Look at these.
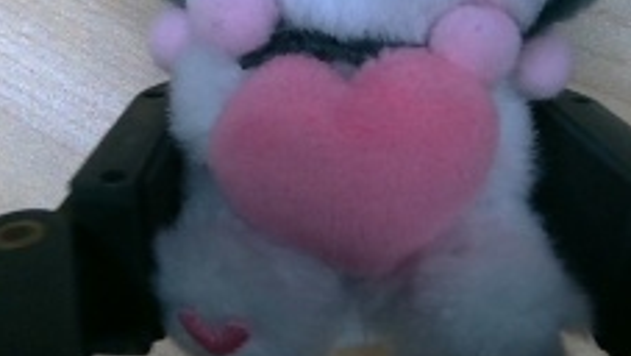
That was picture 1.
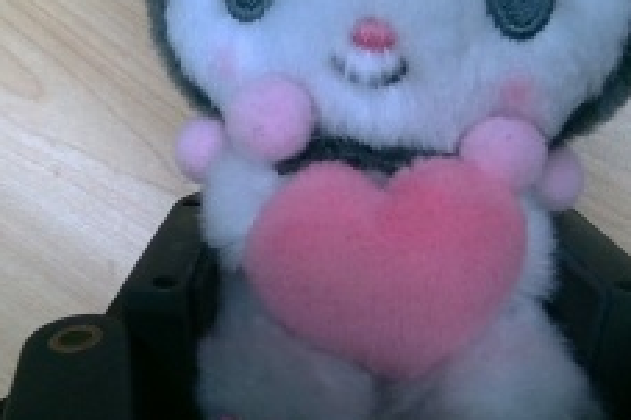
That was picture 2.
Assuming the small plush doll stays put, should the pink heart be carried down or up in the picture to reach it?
up
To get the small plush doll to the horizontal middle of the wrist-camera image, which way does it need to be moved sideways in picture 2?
left
